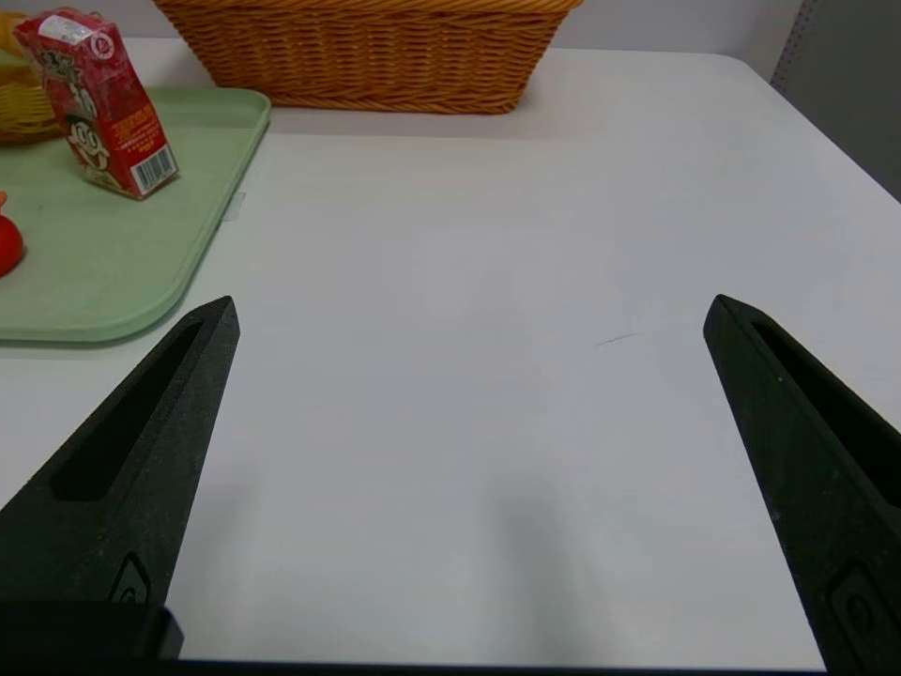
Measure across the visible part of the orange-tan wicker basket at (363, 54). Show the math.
Real span ≈ 23.6 cm
Opposite edges: (198, 56), (540, 56)
Apparent span = 540 − 198 = 342 px
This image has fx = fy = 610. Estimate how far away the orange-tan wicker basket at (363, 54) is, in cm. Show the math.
Distance from the camera = focal length × real span ÷ apparent span = 610 × 23.6 ÷ 342 = 42.1 cm
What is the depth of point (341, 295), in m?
0.287
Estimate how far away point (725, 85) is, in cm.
49.7
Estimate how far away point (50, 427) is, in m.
0.227
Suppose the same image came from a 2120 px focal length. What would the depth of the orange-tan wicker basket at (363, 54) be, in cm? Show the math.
Distance from the camera = focal length × real span ÷ apparent span = 2120 × 23.6 ÷ 342 = 146.3 cm
